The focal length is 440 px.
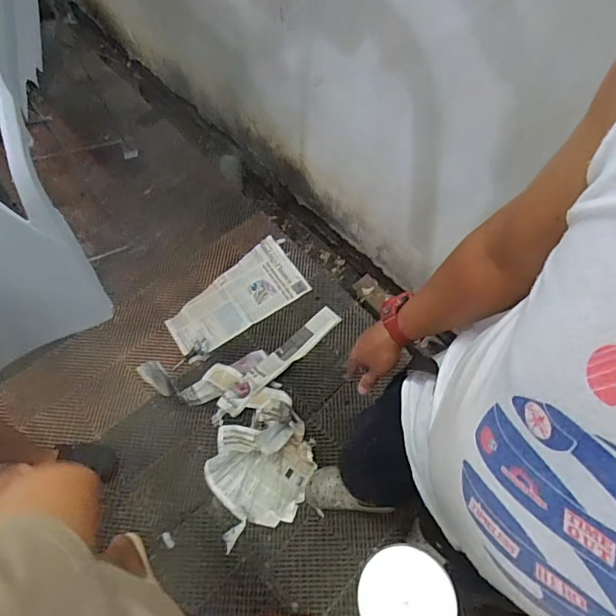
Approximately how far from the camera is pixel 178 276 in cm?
183.1

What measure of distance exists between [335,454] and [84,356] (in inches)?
38.24

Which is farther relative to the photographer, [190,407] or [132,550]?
[190,407]

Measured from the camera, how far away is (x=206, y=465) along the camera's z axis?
141.7cm

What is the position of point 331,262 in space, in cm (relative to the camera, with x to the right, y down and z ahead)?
(10.5, -20.7, 199.0)

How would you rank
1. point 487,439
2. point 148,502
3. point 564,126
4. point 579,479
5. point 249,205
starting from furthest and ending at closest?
1. point 249,205
2. point 148,502
3. point 564,126
4. point 487,439
5. point 579,479

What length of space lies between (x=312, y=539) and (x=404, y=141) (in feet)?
3.912

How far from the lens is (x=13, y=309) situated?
118.9cm

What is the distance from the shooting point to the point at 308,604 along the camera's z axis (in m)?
1.246

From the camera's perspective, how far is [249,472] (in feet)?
4.516

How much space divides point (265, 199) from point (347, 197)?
686 mm

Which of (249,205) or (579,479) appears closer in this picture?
(579,479)

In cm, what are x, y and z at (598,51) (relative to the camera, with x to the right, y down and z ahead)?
(54.9, -48.3, 82.9)

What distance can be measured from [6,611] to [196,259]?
5.509 feet

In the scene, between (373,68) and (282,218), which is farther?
(282,218)

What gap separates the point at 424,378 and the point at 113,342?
1.372 m

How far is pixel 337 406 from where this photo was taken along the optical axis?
4.934 ft

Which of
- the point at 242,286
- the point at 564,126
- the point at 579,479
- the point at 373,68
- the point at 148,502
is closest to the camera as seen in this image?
the point at 579,479

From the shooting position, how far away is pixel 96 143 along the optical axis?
2.059 m

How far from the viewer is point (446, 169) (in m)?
1.132

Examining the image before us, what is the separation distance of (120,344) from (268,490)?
0.775 m

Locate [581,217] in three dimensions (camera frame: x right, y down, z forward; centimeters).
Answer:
(15.1, -5.0, 24.2)

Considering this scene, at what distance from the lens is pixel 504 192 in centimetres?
115.9
